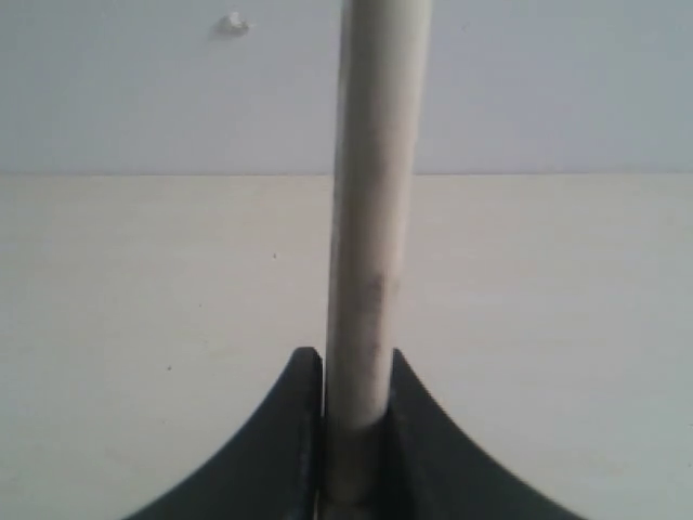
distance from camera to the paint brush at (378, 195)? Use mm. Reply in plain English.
It's about 72 millimeters away.

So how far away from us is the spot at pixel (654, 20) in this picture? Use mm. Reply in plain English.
392 millimeters from the camera.

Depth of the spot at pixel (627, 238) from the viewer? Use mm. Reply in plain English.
385 millimeters.

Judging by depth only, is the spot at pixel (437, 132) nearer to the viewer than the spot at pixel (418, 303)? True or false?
false

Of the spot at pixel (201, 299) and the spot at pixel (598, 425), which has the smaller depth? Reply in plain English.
The spot at pixel (598, 425), it seems.

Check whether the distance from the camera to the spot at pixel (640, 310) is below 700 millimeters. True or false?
true

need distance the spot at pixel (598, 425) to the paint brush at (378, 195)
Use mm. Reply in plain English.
Around 238 millimeters.

